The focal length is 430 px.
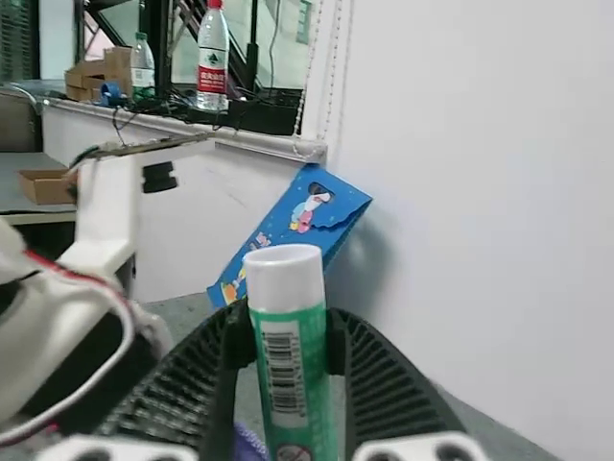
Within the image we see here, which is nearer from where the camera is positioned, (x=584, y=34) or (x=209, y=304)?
(x=584, y=34)

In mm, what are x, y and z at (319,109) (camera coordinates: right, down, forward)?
(5, -185, 662)

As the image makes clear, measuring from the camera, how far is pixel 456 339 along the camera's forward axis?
0.54m

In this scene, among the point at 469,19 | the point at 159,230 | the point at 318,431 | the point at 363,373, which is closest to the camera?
the point at 363,373

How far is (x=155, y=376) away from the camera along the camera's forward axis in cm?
9.2

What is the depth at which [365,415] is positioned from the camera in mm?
85

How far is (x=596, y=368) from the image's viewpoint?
427 millimetres

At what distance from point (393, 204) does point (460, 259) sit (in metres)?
0.12

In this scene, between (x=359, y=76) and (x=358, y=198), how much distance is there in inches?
7.61

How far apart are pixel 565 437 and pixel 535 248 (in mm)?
200

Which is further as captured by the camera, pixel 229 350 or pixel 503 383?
pixel 503 383

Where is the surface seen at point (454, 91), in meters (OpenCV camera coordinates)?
(0.161, -0.163, 0.507)

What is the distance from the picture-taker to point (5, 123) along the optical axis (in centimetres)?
191.9

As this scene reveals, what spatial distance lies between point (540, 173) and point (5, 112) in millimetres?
2217

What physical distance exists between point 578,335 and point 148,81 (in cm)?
111.1

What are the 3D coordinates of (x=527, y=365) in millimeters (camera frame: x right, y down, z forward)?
(230, 147, 475)

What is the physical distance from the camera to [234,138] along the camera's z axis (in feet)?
2.53

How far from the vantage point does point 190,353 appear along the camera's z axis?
0.330ft

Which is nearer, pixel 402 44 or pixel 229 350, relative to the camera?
pixel 229 350

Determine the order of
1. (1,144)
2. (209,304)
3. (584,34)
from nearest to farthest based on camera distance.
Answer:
(584,34) < (209,304) < (1,144)

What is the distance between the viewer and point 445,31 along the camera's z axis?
0.51m

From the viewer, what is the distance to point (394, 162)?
0.57 m

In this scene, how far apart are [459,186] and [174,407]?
0.48 metres
